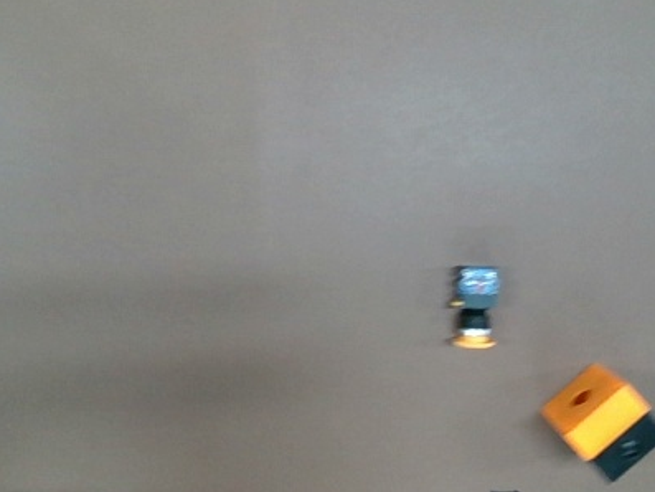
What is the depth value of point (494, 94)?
603 mm
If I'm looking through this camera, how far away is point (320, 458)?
641 mm
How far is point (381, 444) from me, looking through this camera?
638 mm
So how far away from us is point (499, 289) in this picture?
621 mm
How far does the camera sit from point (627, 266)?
615 mm
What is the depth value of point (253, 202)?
618 mm
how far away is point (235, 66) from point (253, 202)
127 mm
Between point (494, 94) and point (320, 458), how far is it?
395 mm
